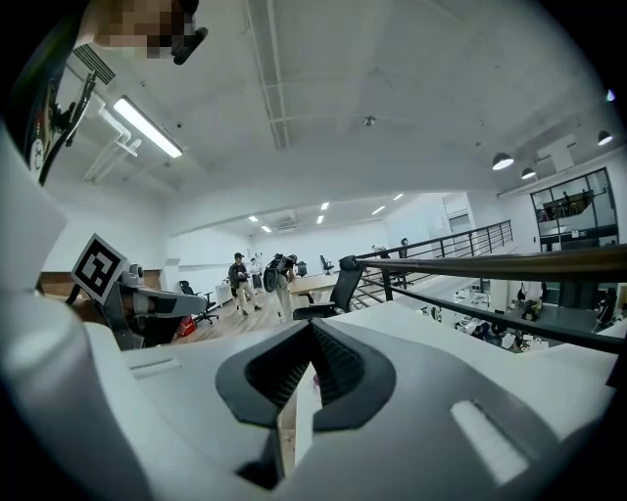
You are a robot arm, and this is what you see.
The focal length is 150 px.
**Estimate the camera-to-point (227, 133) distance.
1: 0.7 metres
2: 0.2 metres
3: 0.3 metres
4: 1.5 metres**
4

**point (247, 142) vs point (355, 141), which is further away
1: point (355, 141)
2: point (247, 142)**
1

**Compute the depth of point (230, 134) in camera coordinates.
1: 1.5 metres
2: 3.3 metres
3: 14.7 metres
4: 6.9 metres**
1

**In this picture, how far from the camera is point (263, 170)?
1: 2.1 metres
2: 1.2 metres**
1

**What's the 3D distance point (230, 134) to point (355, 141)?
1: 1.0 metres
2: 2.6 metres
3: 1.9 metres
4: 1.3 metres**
3

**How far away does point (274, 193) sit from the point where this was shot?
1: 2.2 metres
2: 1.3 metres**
1

